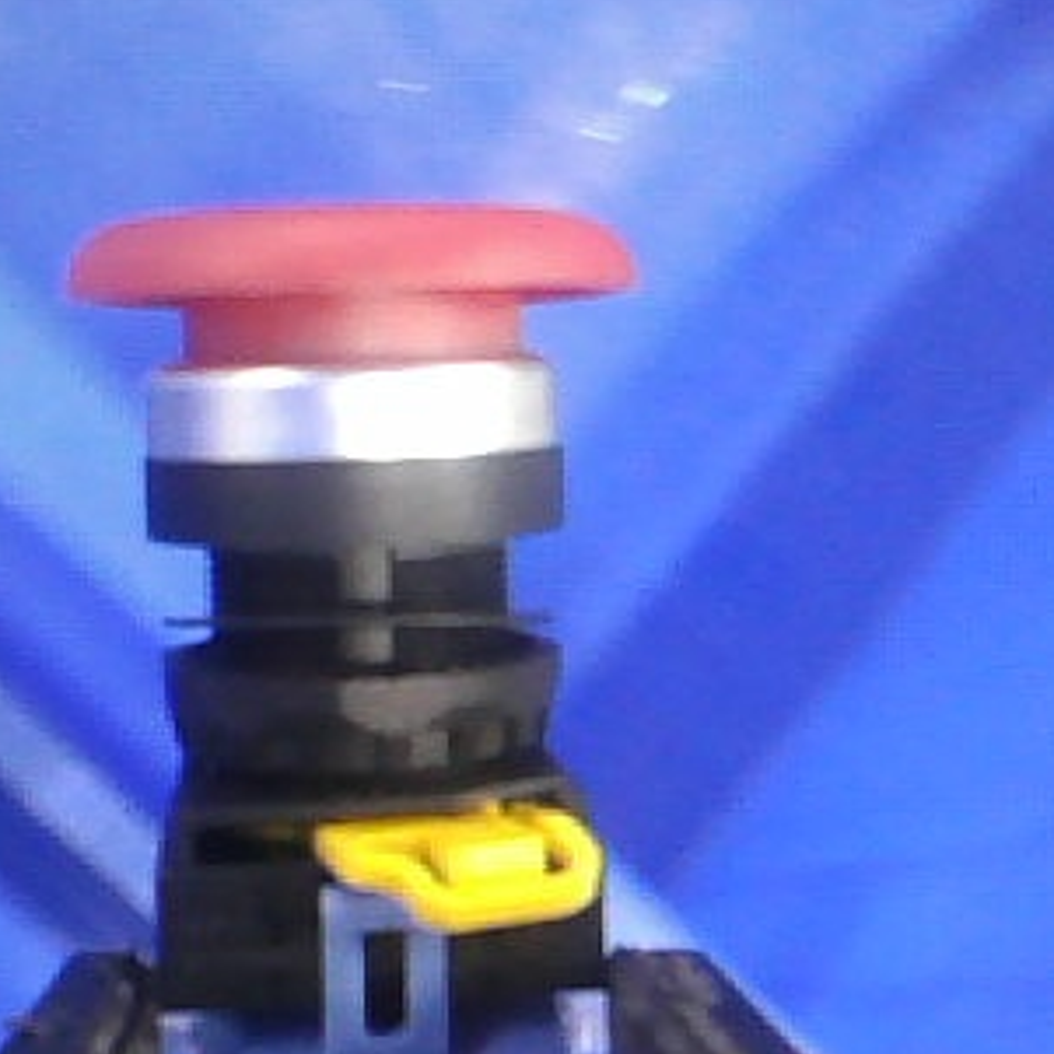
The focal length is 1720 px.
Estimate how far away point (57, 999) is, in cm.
11.4
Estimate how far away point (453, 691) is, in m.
0.115
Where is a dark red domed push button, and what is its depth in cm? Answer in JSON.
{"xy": [355, 281], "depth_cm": 10.7}
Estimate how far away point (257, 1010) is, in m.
0.116
